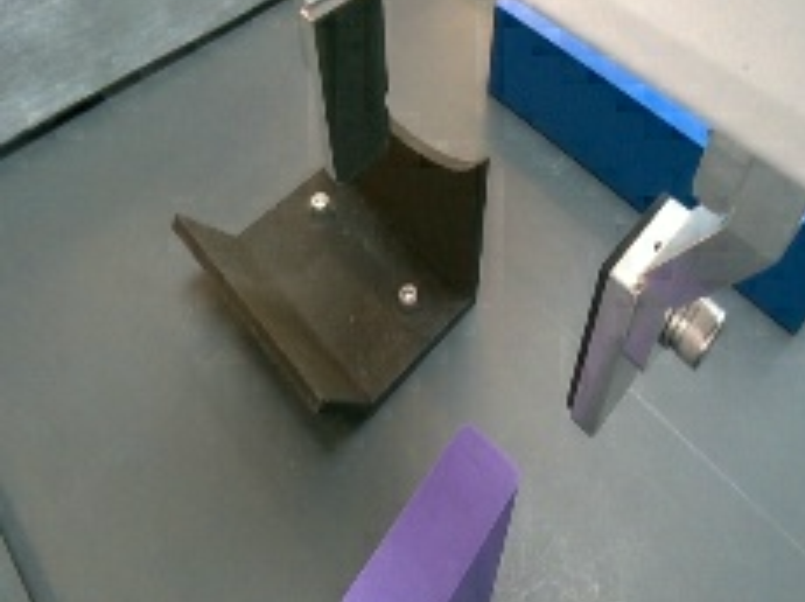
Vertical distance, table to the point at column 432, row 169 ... 0.06 m.
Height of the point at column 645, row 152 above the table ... 0.03 m.
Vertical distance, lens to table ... 0.23 m.
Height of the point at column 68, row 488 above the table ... 0.00 m.
